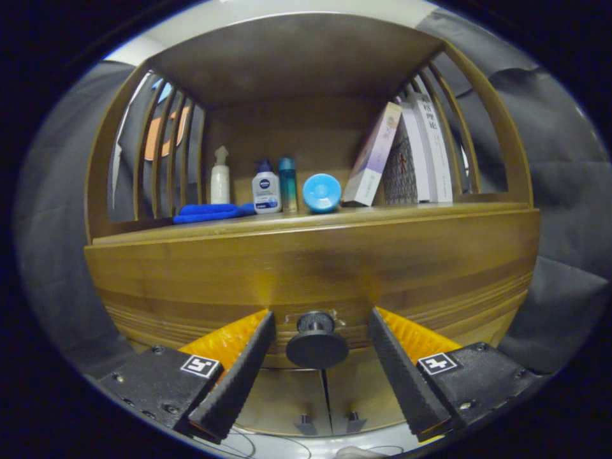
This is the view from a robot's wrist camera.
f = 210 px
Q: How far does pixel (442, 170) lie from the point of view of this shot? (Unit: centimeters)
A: 28.5 cm.
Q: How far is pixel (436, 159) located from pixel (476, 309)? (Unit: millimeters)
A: 284 mm.
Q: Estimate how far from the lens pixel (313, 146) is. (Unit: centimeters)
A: 46.5 cm.
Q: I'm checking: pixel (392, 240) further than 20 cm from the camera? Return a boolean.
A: False
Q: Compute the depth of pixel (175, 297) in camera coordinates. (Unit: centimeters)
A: 14.4 cm.
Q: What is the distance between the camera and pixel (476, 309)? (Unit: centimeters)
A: 14.2 cm.
